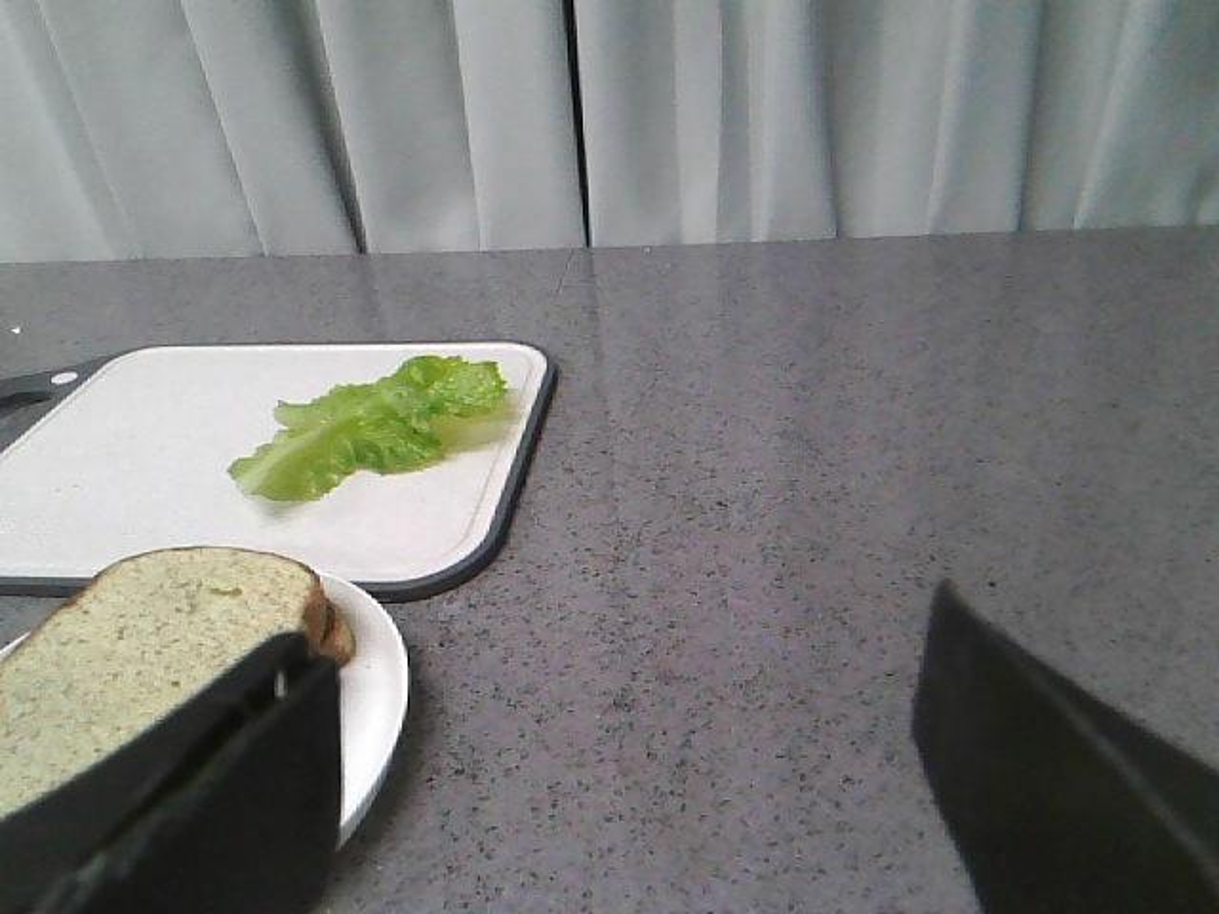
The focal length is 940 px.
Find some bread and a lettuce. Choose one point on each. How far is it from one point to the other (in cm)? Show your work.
Bread: at (166, 617), depth ≈ 36.0 cm
Lettuce: at (374, 427), depth ≈ 51.0 cm
Gap in the image plane ≈ 8.5 cm
Depth gap = 51.0 - 36.0 = 15.0 cm
Straight-line distance = sqrt(gap in the image plane^2 + depth gap^2) = sqrt(8.5^2 + 15.0^2) = 17.2 cm
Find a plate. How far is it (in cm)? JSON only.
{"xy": [374, 684], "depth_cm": 36.4}
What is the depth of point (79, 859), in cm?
6.9
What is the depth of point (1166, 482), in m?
0.454
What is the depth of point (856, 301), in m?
0.654
